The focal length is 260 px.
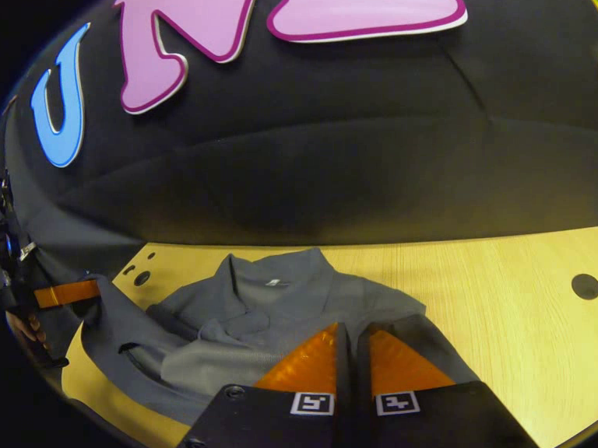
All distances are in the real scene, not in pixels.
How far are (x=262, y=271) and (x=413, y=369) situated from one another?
0.327 m

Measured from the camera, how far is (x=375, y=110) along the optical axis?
0.193 m

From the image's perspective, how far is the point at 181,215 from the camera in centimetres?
40.6

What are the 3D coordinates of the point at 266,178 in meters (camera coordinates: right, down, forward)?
(-0.039, -0.060, 0.288)

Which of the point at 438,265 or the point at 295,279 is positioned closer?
the point at 438,265

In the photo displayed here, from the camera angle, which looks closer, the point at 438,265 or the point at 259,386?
the point at 259,386

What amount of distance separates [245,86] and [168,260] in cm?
49.7

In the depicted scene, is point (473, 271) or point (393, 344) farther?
point (473, 271)

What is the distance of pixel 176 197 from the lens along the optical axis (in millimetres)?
359

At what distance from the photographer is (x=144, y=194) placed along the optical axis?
368 millimetres

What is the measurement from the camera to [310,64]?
16.9cm

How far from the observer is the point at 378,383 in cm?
7.5

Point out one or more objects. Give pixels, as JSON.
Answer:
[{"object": "sleeve", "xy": [107, 321]}]

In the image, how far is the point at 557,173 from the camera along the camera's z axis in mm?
170

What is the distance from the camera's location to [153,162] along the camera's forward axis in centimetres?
30.0

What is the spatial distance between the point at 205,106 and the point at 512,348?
0.435 m

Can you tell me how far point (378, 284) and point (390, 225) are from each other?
0.090 metres

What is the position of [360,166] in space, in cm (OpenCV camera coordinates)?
(6.2, -6.9, 24.8)
